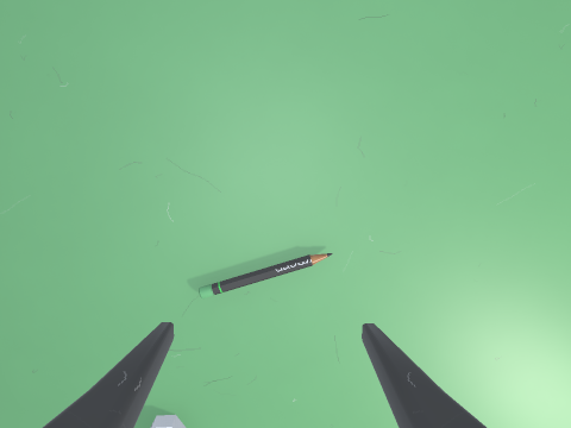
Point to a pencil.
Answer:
[261,275]

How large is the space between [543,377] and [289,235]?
0.225 m

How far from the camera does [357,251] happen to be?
290 mm

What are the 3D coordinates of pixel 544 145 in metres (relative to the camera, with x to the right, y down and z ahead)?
(0.177, -0.047, 0.280)

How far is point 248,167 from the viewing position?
0.276 meters

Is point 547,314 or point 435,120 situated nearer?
point 435,120

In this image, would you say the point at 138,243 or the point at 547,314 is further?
the point at 547,314

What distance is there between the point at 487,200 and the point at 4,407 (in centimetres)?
39.0

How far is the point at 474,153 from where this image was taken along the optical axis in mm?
279

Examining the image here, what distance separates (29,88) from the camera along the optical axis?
261 mm

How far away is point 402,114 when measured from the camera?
0.273m

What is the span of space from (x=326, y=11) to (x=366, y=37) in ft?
0.101

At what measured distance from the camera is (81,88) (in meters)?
0.262

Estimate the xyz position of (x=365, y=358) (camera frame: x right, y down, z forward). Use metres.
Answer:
(0.061, 0.109, 0.306)

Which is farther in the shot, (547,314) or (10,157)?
(547,314)

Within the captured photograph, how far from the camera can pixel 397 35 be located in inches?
10.34

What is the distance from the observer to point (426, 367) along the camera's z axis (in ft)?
1.016

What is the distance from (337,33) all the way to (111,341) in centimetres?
26.9
